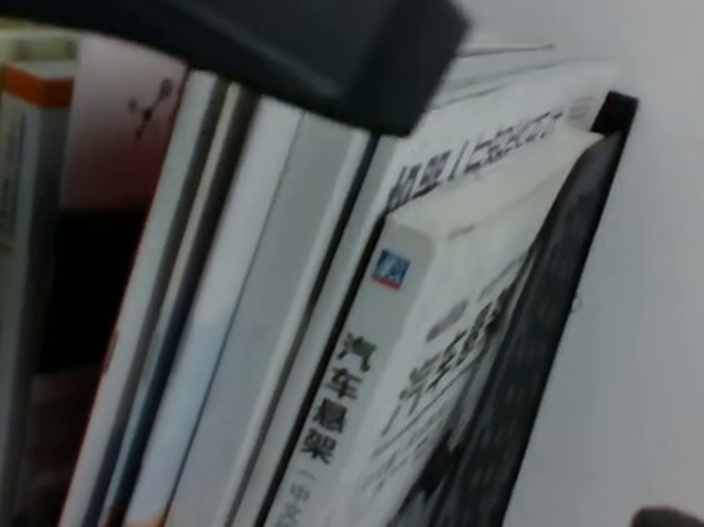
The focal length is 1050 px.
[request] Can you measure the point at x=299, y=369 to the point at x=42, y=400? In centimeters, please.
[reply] 11.3 cm.
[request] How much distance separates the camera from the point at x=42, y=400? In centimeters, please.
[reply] 29.7 cm.
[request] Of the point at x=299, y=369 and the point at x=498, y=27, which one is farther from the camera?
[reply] The point at x=498, y=27.
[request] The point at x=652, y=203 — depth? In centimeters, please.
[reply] 37.6 cm.
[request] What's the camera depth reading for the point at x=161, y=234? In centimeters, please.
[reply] 20.3 cm.
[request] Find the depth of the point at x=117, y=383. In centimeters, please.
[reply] 21.5 cm.
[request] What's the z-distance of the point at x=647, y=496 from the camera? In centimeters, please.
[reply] 40.8 cm.
